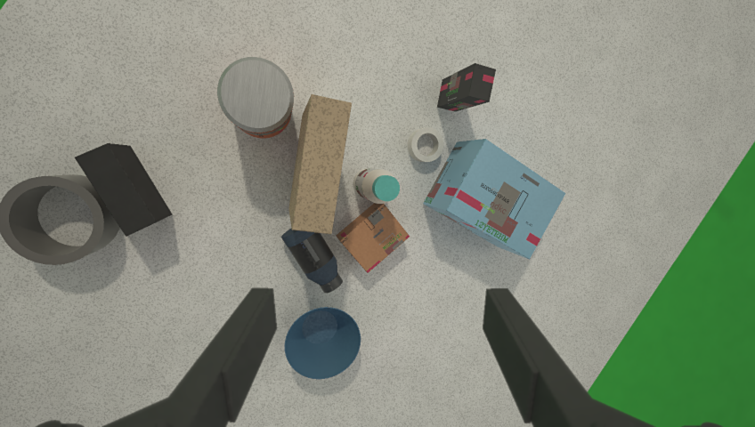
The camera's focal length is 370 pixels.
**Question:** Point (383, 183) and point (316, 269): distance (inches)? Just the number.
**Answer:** 5.7

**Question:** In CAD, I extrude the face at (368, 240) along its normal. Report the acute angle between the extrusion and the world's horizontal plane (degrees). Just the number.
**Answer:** 90

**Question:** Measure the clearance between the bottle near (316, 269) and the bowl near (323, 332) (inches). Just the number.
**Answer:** 0.7

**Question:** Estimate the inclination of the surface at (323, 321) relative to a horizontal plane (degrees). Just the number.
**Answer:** 0

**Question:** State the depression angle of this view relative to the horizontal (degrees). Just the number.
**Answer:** 74

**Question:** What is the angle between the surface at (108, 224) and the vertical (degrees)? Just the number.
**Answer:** 0

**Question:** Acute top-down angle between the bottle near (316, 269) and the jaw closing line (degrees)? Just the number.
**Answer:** 61

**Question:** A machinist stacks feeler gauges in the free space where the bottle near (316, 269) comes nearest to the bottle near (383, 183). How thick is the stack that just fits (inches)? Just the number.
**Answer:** 2.8

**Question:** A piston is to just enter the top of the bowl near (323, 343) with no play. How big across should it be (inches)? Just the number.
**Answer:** 3.8

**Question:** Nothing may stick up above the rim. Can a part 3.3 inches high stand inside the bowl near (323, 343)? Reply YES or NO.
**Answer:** NO

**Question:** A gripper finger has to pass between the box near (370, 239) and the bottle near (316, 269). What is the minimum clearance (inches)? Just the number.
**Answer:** 0.6

